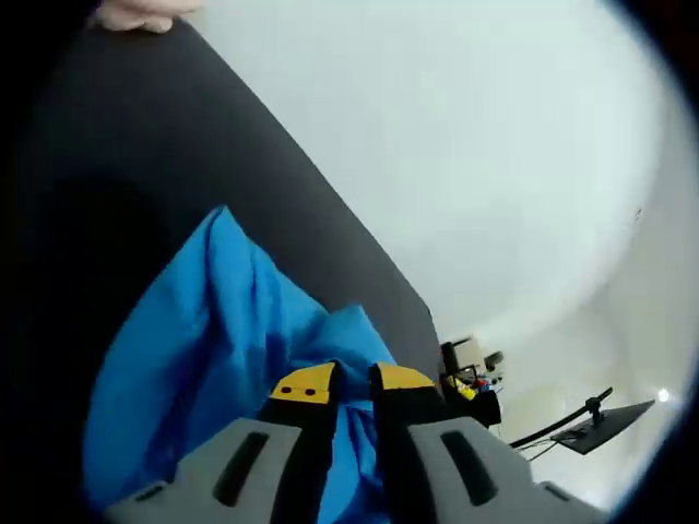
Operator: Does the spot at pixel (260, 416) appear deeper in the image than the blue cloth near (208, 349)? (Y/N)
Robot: N
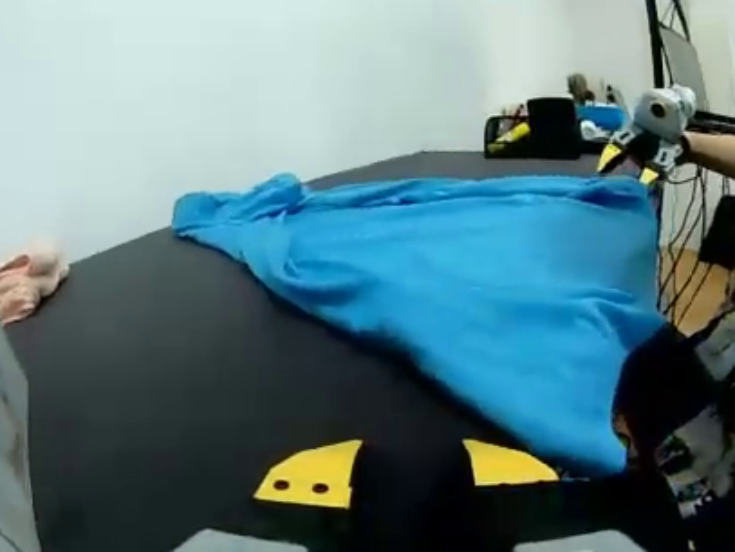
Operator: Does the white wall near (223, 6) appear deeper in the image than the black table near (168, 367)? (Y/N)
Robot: Y
